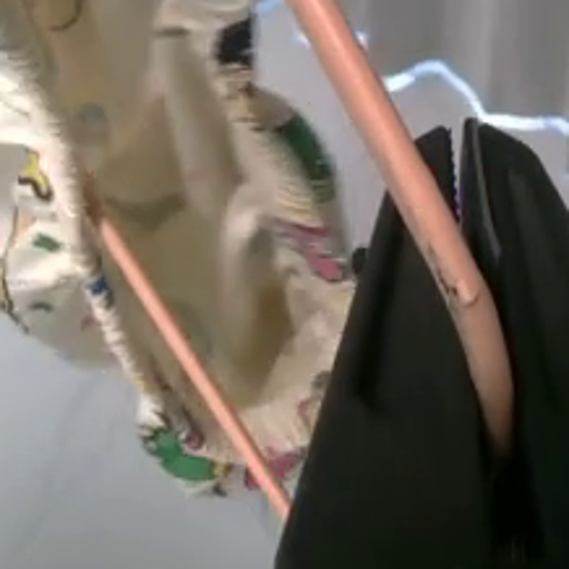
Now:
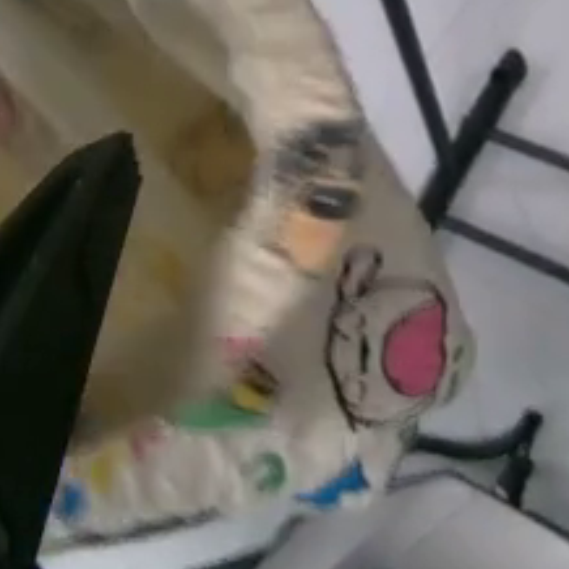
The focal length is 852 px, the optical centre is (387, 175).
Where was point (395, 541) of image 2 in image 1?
out of view
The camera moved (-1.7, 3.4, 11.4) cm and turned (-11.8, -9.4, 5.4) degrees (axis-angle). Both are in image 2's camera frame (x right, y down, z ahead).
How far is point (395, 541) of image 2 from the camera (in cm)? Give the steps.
Same point in image 1: out of view, so can't triangulate
Depth ≈ 72.1 cm
